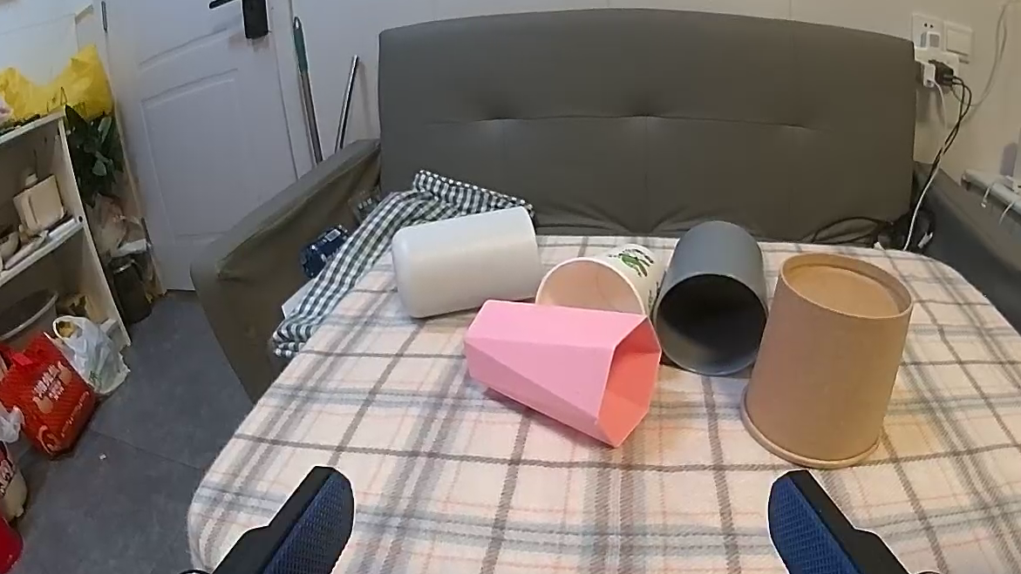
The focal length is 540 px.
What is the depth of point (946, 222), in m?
0.800
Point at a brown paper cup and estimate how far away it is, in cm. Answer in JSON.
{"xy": [838, 320], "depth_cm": 21.7}
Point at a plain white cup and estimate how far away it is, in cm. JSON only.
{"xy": [620, 280], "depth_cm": 30.2}
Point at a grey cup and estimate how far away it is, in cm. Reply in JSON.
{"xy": [711, 304], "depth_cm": 35.9}
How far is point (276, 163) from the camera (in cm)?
130.2
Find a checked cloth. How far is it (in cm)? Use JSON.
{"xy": [518, 563], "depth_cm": 21.2}
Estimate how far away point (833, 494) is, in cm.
23.2
